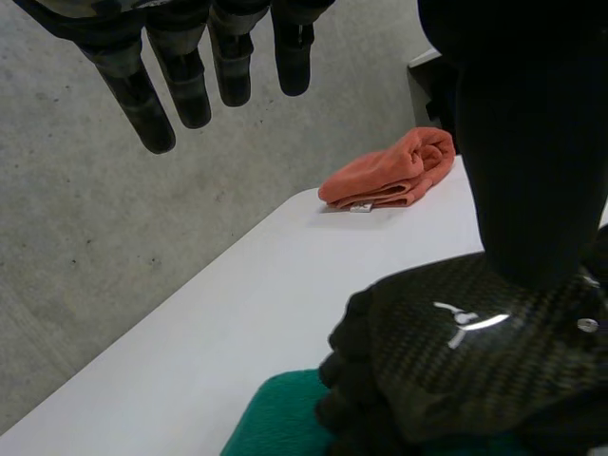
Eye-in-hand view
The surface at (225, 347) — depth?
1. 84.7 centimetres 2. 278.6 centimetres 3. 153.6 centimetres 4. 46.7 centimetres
4. 46.7 centimetres
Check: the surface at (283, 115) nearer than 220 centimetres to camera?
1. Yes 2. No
1. Yes
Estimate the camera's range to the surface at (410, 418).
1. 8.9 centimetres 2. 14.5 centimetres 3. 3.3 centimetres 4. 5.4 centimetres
2. 14.5 centimetres
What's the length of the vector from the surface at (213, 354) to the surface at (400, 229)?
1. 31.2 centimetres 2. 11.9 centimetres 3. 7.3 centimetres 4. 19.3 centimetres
1. 31.2 centimetres
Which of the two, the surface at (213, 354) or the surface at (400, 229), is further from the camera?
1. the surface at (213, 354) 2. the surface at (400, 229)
2. the surface at (400, 229)
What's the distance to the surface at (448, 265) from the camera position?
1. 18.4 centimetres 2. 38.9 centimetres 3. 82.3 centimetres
1. 18.4 centimetres
